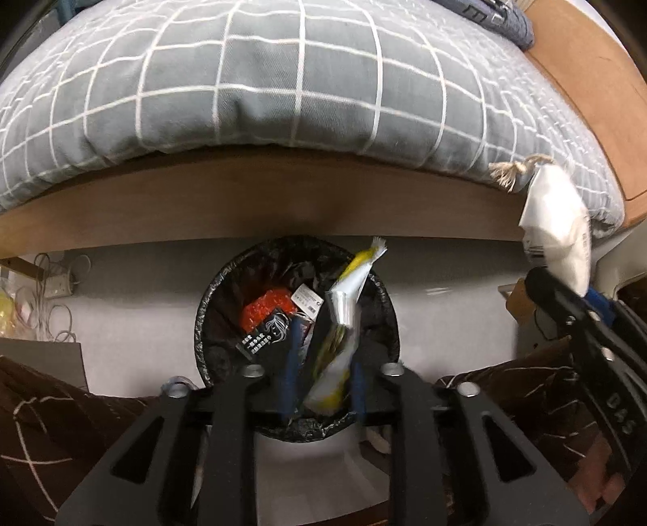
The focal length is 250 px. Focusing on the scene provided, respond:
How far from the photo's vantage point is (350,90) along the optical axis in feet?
0.39

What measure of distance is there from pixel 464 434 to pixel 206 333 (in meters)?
0.32

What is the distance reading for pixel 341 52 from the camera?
0.349 feet

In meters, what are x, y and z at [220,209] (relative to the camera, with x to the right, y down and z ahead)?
(-0.108, -0.061, 0.249)

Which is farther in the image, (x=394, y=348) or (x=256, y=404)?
(x=394, y=348)

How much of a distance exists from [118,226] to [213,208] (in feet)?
0.47

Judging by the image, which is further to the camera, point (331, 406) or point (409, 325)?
point (409, 325)

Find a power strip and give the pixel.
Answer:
(57, 287)

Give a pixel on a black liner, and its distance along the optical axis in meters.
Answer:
(220, 285), 0.310 meters

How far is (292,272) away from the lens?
0.40m

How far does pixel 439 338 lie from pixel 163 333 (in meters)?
0.72

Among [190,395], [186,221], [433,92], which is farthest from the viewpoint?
[186,221]

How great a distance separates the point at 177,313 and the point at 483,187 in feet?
2.04

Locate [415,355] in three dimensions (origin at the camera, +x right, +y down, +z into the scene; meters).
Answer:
(0.250, 0.237, 0.596)

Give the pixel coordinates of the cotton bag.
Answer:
(556, 239)

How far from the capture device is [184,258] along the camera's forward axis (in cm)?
53.5

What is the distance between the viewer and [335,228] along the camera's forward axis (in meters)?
0.34

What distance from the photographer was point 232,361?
1.197ft

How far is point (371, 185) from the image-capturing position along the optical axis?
0.762 feet

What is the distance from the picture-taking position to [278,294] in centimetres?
44.5
